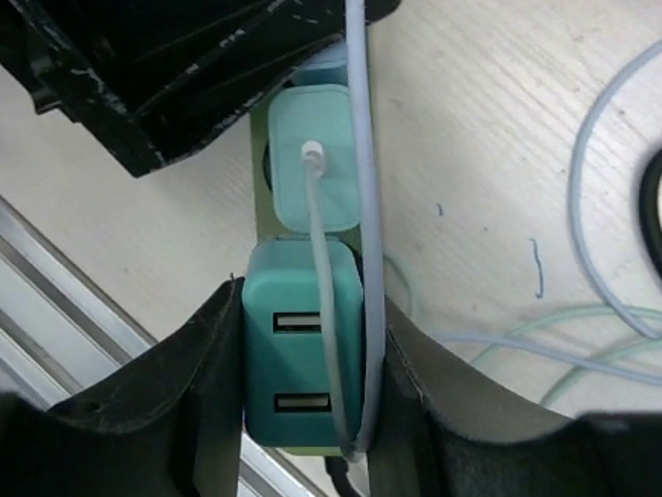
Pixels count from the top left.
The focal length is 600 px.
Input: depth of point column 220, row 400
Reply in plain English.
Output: About 94mm.
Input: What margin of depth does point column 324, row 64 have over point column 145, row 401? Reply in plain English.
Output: My estimate is 93mm.
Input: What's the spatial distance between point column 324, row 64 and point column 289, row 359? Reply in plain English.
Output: 88mm or so.
